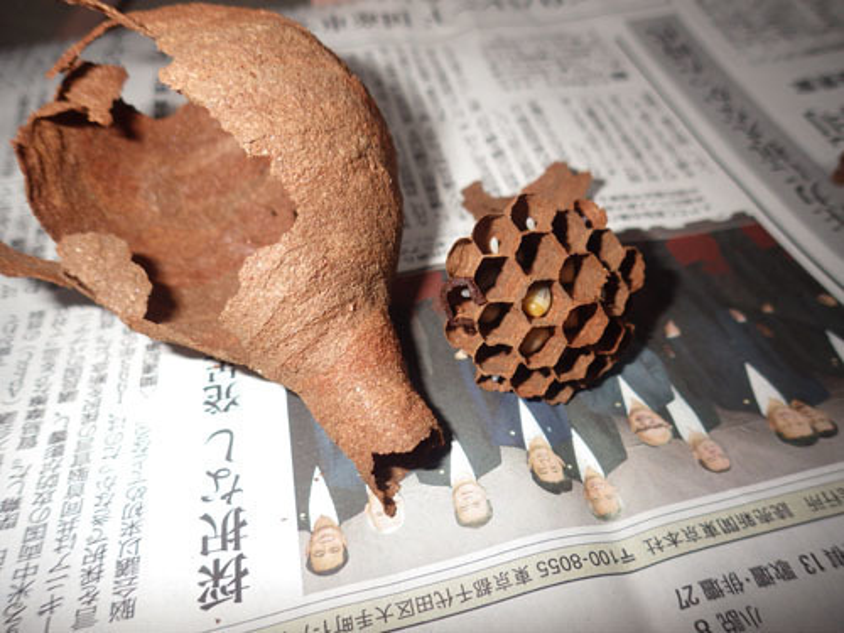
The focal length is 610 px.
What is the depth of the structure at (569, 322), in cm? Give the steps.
Edges: (535, 194), (535, 400)
True size ≈ 4.1 cm
Size in the image = 400 - 194 = 206 px
Distance from the camera = focal length * true size / size in the image = 610 * 4.1 / 206 = 12.1 cm
